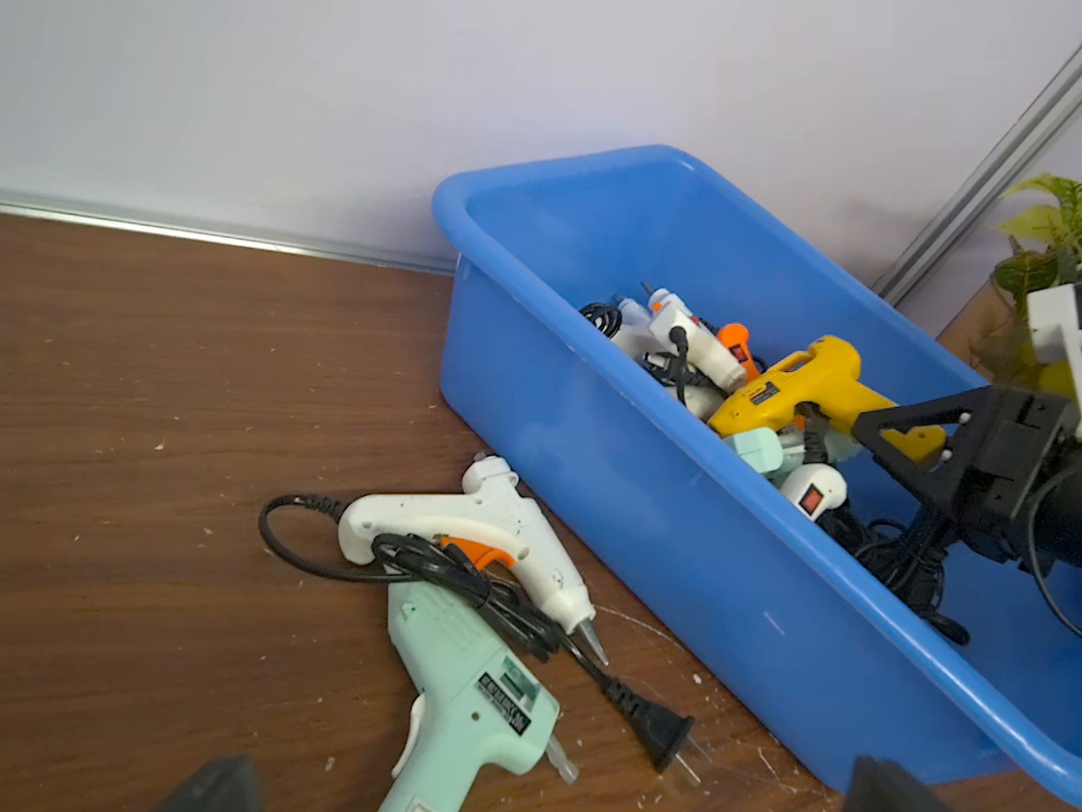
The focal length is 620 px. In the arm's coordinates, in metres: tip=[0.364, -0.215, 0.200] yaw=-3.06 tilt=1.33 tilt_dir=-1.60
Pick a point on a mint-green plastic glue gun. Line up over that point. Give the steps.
Mint-green plastic glue gun: at (467, 701)
Where the gripper would land: below the image
Error right in the image ~ 0.032 m
Error up in the image ~ 0.083 m
Image right, in the arm's axes = (cos(yaw), sin(yaw)) = (cos(-3.06), sin(-3.06)) = (-0.997, -0.082)
Image up, in the arm's axes = (-sin(yaw), cos(yaw)) = (0.082, -0.997)
Move = error right * image right + error up * image up = 0.032 * (-0.997, -0.082) + 0.083 * (0.082, -0.997) = (-0.025, -0.085) m
Goal = tip + move = (0.364, -0.215) + (-0.025, -0.085) = (0.339, -0.300) m
Distance to move = sqrt((-0.025)**2 + (-0.085)**2) = 0.089 m
Lined up before moving (within 0.02 m)? 0.089 >= 0.02, so no
